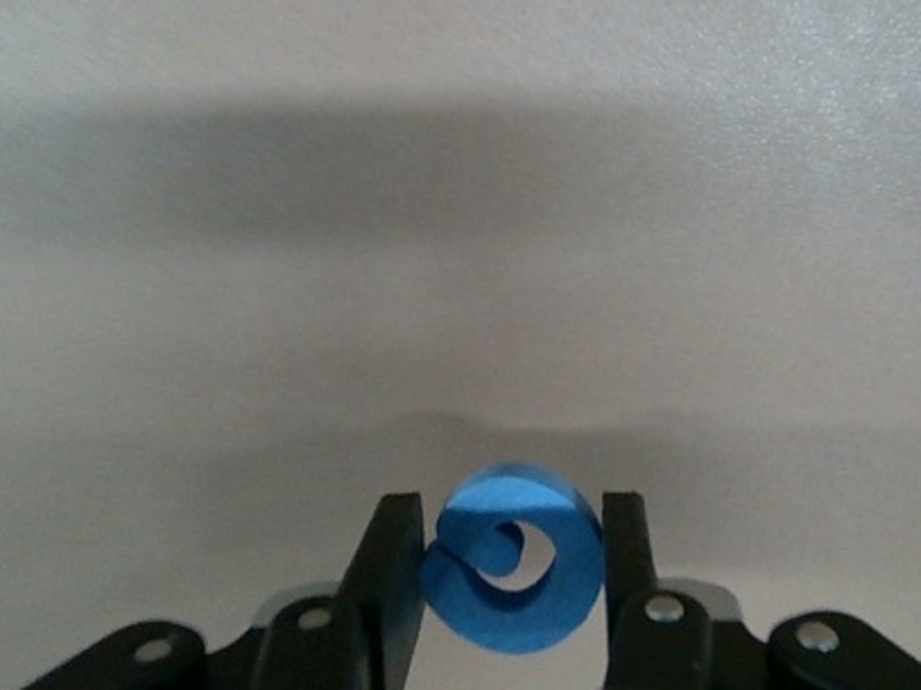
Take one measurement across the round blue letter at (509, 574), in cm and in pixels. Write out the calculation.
Real size ≈ 3.1 cm
Opposite edges: (475, 644), (558, 478)
Size in pixels = √((558 - 475)² + (644 - 478)²) = 186 px
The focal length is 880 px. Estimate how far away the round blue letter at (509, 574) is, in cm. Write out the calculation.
Depth = focal length · real size / size in pixels = 880 · 3.1 / 186 = 14.7 cm
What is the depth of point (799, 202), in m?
0.180
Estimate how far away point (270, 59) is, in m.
0.178
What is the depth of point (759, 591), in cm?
19.1
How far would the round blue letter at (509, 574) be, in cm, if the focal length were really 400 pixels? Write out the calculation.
Depth = focal length · real size / size in pixels = 400 · 3.1 / 186 = 6.7 cm
